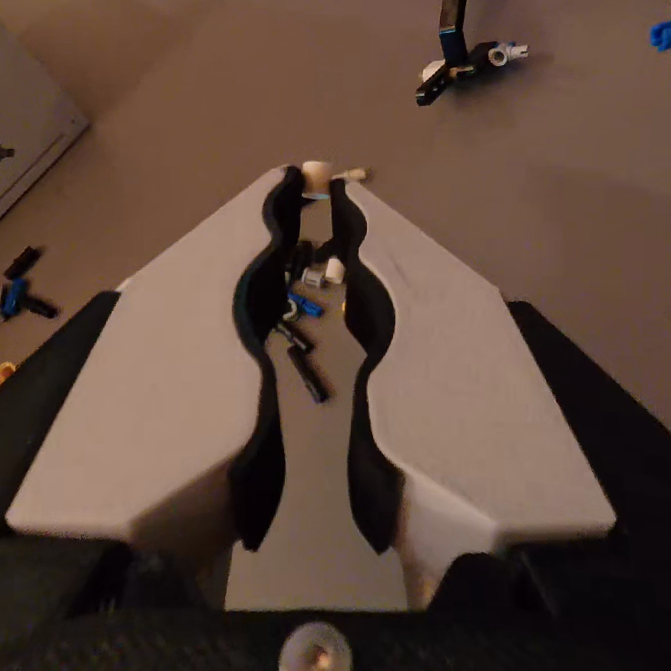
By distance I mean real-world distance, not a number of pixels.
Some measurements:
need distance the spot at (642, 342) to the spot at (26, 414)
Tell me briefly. Estimated: 21.5 cm.
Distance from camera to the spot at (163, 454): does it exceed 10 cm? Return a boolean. false
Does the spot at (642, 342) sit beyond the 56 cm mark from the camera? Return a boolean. false
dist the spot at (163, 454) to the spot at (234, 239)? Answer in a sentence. It's about 4.5 cm.
